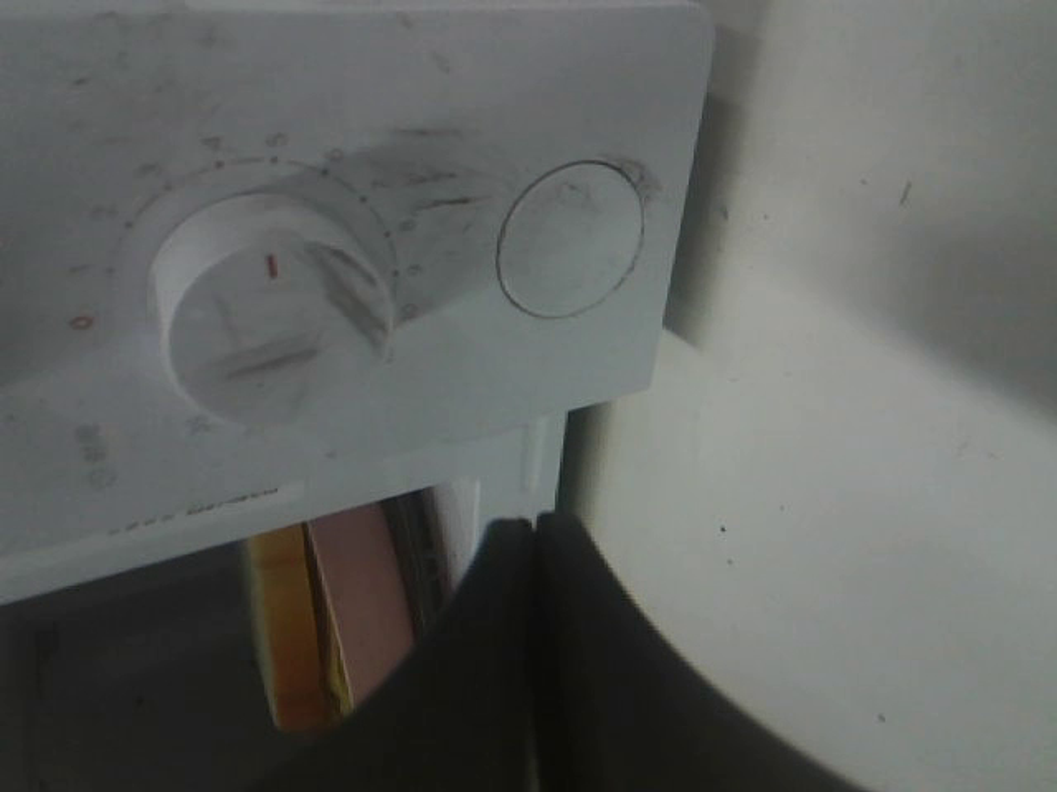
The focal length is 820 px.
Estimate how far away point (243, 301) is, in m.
0.126
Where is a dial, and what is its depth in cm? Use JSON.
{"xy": [266, 314], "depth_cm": 12.9}
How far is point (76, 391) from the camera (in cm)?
13.8
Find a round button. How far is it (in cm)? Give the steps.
Pixel: (570, 238)
Endpoints: (511, 298), (626, 184)
Span in pixels = sqrt((626 - 511)^2 + (298 - 184)^2) = 162 px
Physical span ≈ 3.3 cm
Depth = focal length * physical span / span in pixels = 820 * 3.3 / 162 = 16.7 cm
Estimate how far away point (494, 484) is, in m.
0.202
